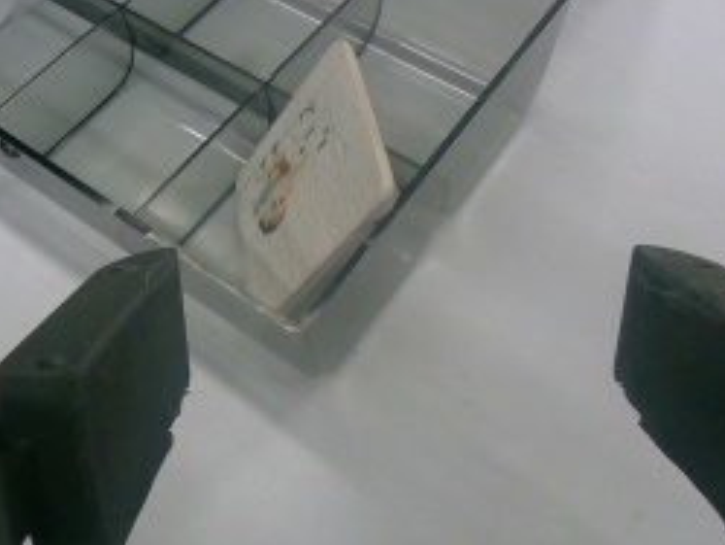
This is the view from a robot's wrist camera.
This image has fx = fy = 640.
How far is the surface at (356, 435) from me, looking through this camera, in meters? 0.163 meters.
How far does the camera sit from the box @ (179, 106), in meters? 0.210 meters.
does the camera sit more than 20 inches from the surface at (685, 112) No.
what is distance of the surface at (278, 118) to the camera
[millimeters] 181 millimeters.
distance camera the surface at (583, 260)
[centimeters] 18.6 centimeters.
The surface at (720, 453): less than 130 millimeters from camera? Yes.
